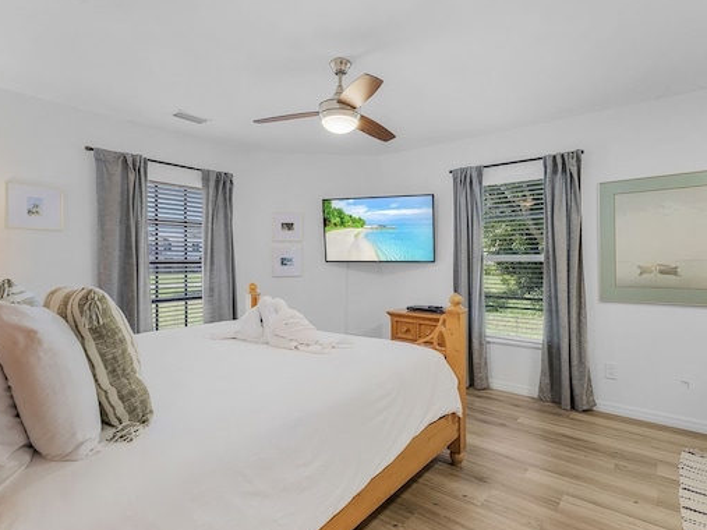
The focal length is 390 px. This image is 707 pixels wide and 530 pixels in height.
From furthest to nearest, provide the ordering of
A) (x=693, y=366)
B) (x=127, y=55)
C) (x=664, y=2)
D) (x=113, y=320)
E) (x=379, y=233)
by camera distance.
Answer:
(x=379, y=233), (x=693, y=366), (x=127, y=55), (x=664, y=2), (x=113, y=320)

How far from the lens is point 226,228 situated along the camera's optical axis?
420 cm

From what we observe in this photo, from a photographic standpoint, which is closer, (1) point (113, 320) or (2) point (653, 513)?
(1) point (113, 320)

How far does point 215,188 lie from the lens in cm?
415

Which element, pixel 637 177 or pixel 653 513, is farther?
pixel 637 177

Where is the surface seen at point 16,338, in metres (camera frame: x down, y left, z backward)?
(0.18, 0.85, -1.00)

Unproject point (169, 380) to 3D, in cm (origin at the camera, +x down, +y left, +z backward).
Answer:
(51, 81, -175)

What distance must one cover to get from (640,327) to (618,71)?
200 cm

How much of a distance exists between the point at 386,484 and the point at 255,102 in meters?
2.86

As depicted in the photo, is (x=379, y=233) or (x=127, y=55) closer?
(x=127, y=55)

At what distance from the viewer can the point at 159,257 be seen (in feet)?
12.7

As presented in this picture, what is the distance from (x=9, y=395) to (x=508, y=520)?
2104mm

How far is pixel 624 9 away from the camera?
1995mm

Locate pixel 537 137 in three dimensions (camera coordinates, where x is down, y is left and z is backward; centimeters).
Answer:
(-122, -176, -372)

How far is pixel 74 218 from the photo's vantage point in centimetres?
330

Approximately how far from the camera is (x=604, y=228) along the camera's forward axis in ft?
11.0

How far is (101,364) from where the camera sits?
48.0 inches

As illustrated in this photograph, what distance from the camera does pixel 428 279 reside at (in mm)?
4478

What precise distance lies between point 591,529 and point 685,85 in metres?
3.08

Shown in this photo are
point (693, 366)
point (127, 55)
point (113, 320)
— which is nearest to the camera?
point (113, 320)

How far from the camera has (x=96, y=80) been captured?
2791 mm

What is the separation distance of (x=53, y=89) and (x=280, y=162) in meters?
2.18

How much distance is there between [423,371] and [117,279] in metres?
2.80
